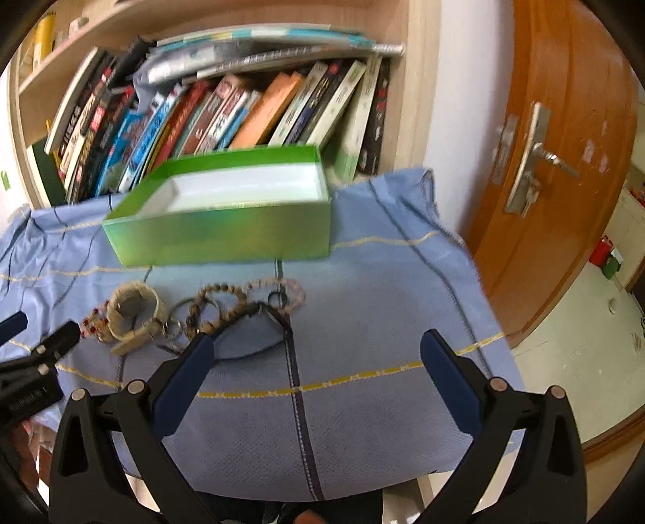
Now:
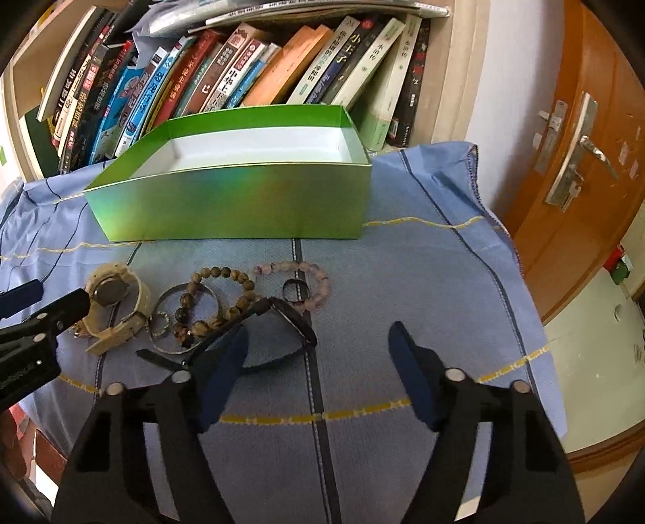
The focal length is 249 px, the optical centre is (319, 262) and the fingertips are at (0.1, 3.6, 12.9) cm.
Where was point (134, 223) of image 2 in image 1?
[145, 252]
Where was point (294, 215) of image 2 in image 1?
[275, 243]
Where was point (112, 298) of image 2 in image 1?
[131, 311]
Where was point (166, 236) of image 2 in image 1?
[173, 262]
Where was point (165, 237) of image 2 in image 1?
[172, 262]
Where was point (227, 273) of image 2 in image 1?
[225, 288]
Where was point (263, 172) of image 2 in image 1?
[247, 211]
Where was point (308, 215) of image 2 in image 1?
[286, 242]
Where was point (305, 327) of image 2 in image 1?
[285, 324]
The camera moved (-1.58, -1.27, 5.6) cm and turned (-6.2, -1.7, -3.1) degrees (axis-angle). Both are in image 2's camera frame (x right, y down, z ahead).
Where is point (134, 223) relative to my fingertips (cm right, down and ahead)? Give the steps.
In image 1: (145, 252)
Lens distortion: too large to triangulate
Depth by eye ≈ 19.1 cm
Right of the camera ≈ -17.9 cm
Down from the camera ≈ -3.8 cm
Offset = (right, down, depth) - fingertips = (-17.9, -3.8, 19.1) - (0.1, 3.6, 12.9) = (-18.0, -7.4, 6.2) cm
Between the fingers? no
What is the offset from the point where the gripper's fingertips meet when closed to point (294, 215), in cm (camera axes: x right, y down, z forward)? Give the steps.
In image 1: (275, 243)
Lens distortion: small
Without the rotation = (275, 243) rotated by (6.2, 1.7, 3.1) degrees = (284, 214)
Disparity in x = 284 - 294 = -10 px
Pixels from centre = 284 - 319 = -35 px
Depth = (focal length × move right - pixels from centre × move ahead) / disparity = (249 × (-1.58) - (-35) × 5.6) / (-10) = (-393.42 - (-196)) / (-10) = -197.42 / (-10) = 19.7 cm
Right of the camera = (x - centre x) × depth / focal length = (294 - 319) × 19.7 / 249 = -2.0 cm
Down from the camera = (y - centre y) × depth / focal length = (215 - 262) × 19.7 / 249 = -3.7 cm
Offset = (right, down, depth) - fingertips = (-2.0, -3.7, 19.7) - (0.1, 3.6, 12.9) = (-2.1, -7.3, 6.8) cm
Between the fingers? no
